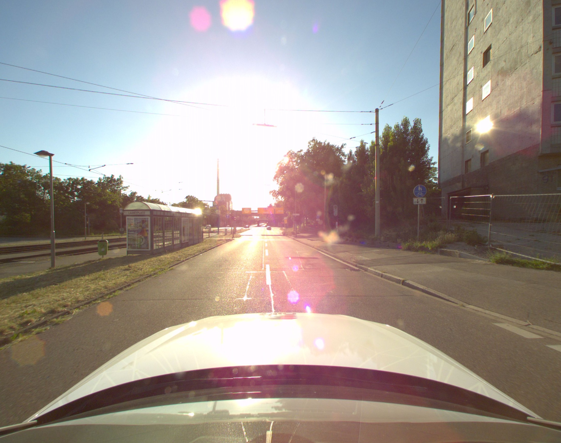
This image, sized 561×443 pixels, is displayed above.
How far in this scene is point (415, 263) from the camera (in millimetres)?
8028

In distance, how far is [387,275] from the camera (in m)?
6.89

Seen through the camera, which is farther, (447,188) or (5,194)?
(5,194)

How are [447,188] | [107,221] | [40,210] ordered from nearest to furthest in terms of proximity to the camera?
[447,188], [40,210], [107,221]

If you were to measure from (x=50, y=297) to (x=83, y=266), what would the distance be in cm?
517

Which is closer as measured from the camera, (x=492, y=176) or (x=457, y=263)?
(x=457, y=263)

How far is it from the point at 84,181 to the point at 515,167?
68.1 m

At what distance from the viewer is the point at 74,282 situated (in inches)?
241

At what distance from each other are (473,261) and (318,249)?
28.9 ft

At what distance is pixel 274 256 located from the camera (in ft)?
38.5

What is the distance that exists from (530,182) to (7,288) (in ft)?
78.9

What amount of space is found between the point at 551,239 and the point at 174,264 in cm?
1474

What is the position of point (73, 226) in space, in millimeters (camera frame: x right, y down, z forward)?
(-39204, 978, 42417)

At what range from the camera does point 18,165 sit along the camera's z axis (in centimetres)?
4640

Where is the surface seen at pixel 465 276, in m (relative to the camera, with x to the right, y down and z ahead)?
(4.76, 1.39, 6.04)

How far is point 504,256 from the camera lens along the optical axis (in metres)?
7.18

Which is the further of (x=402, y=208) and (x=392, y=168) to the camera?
(x=392, y=168)

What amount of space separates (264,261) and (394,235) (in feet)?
31.5

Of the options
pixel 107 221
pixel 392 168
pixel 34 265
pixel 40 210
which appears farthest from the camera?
pixel 107 221

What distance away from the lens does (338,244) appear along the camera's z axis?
16.6 m

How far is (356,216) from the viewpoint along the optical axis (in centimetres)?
2705

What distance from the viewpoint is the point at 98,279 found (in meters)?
6.47

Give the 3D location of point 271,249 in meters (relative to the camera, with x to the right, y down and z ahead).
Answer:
(-0.64, 1.84, 15.11)
